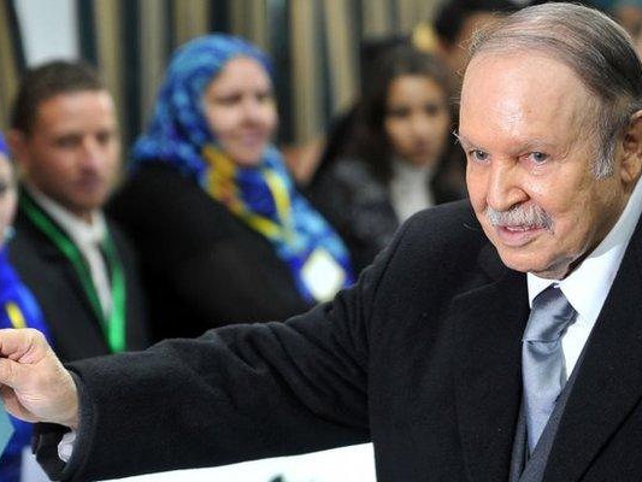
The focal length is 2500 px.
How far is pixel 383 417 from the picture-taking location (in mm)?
3742

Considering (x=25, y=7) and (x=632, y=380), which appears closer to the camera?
(x=632, y=380)

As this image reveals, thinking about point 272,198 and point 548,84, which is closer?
point 548,84

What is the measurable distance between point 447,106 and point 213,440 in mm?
4822

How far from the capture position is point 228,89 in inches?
305

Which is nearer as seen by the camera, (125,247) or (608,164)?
(608,164)

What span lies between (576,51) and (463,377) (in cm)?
60

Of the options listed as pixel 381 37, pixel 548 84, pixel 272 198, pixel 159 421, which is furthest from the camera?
pixel 381 37

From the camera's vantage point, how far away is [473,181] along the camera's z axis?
332 centimetres

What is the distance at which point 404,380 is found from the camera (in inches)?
146

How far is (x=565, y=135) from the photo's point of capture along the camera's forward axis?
3.19 meters

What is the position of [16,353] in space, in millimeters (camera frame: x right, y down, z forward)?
(-428, 158, 3507)

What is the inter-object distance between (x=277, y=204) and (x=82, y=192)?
0.97 metres

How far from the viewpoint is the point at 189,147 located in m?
7.58

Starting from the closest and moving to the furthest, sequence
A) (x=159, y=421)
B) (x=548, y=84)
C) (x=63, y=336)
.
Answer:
(x=548, y=84), (x=159, y=421), (x=63, y=336)

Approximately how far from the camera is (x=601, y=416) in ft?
10.8

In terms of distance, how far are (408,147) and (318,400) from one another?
4.42 m

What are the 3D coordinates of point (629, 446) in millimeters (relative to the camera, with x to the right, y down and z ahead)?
(401, 267, 3254)

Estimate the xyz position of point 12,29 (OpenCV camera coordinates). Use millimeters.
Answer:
(-987, -677, 7992)

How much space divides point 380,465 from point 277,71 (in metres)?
6.09

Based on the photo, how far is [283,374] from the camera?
3.87 m

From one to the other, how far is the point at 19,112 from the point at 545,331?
3777 mm

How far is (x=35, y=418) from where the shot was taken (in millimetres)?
3599
